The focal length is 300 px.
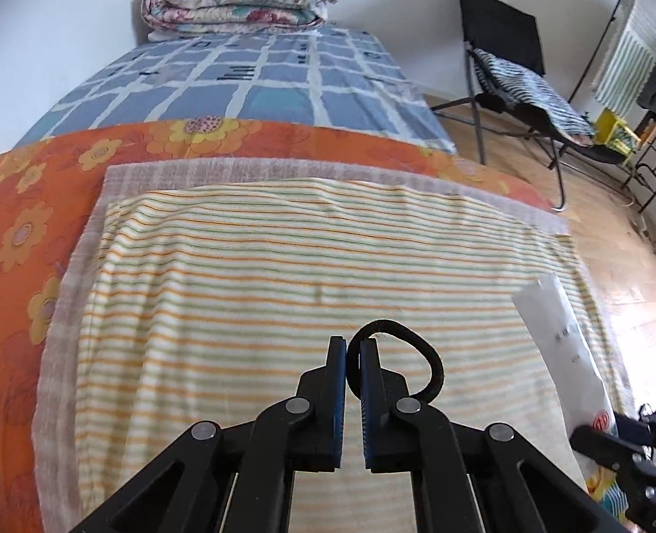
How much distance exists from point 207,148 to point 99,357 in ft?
0.881

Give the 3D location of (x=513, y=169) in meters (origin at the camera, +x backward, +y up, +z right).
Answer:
(-1.137, 0.449, 0.835)

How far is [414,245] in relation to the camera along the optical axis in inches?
10.81

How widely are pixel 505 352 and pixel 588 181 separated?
79.25 inches

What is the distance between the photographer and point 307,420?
7.4cm

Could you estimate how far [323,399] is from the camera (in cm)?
8.2

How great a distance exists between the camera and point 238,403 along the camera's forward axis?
171mm

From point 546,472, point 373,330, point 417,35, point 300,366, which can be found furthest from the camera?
point 417,35

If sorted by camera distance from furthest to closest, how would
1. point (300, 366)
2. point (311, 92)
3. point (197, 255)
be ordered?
1. point (311, 92)
2. point (197, 255)
3. point (300, 366)

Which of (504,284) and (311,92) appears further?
(311,92)

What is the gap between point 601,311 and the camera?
0.939 ft

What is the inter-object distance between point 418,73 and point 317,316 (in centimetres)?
164.9

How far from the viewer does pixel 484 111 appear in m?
1.472

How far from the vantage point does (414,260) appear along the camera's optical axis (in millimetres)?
264

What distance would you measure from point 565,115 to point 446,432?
4.165ft

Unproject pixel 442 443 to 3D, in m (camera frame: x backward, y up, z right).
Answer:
(-0.060, -0.043, 0.027)

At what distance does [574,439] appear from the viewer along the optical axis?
10.8 cm

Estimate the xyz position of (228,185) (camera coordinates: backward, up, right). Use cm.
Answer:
(-27.5, 7.8, -9.7)

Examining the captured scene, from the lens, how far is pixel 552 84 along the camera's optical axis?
1.156 m

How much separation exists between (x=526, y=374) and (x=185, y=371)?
27.7 centimetres

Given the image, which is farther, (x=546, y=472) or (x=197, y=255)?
(x=197, y=255)

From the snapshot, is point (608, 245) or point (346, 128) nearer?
point (346, 128)

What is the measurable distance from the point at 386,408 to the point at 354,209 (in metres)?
0.232
